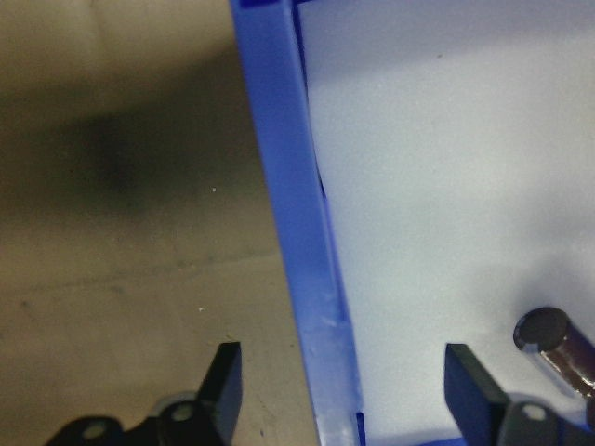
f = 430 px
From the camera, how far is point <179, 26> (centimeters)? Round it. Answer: 22
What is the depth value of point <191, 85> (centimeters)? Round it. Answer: 23
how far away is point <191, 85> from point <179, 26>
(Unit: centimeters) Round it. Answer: 3
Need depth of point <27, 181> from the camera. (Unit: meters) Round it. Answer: 0.25
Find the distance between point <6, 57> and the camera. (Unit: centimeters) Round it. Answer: 23
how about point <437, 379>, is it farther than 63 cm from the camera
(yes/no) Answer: No.
